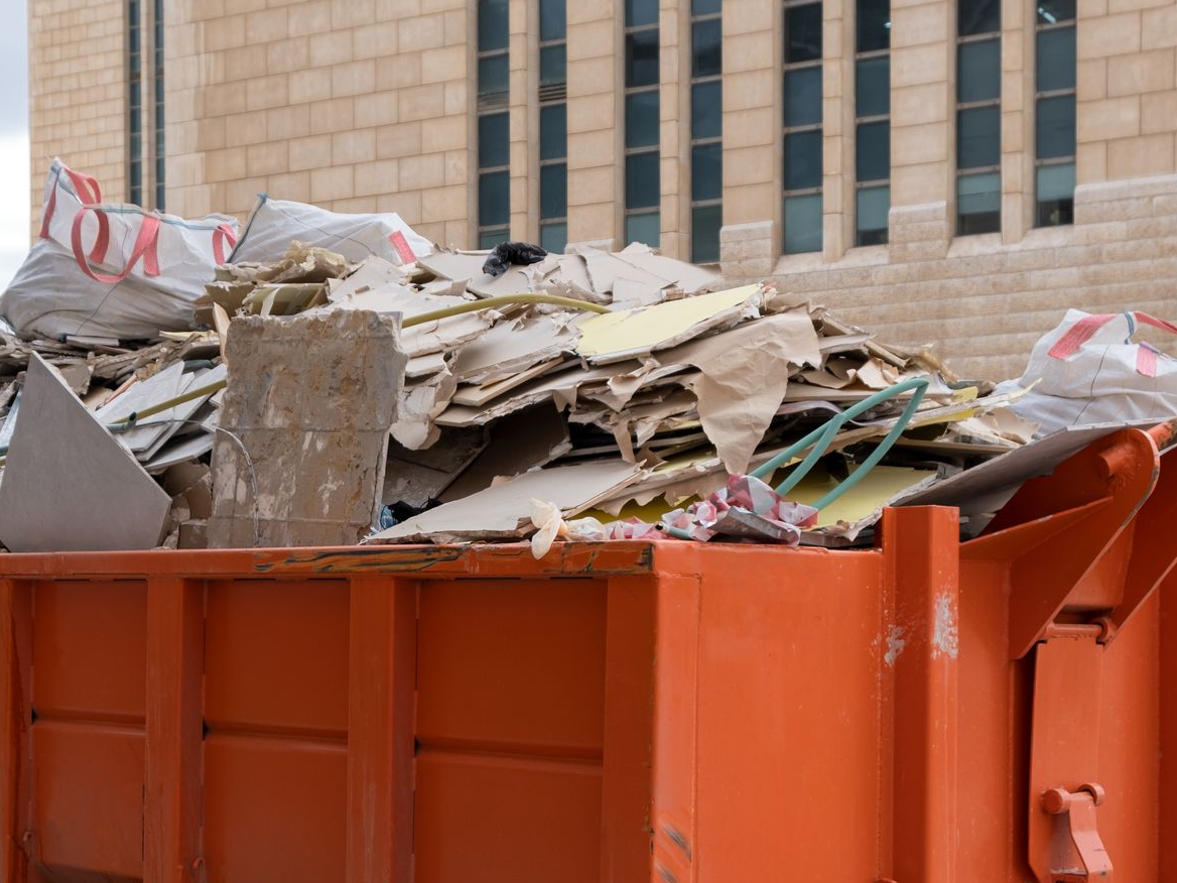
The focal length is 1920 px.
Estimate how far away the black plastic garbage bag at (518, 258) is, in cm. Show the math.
Endpoints: (483, 271), (544, 249)
Physical size ≈ 25.2 cm
Size in the image = sqrt((544 - 483)^2 + (271 - 249)^2) = 65 px
Distance = focal length * physical size / size in the image = 1920 * 25.2 / 65 = 744.4 cm
